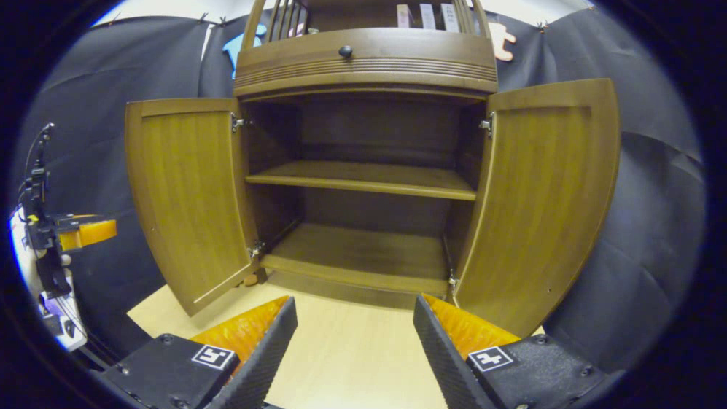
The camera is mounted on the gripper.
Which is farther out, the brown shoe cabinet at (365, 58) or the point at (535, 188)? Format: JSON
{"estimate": "brown shoe cabinet at (365, 58)"}
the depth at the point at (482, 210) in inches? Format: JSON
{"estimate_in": 16.2}
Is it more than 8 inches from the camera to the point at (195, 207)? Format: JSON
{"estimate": true}
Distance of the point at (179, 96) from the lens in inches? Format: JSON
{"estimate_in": 25.5}
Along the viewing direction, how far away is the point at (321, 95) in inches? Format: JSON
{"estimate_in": 18.0}
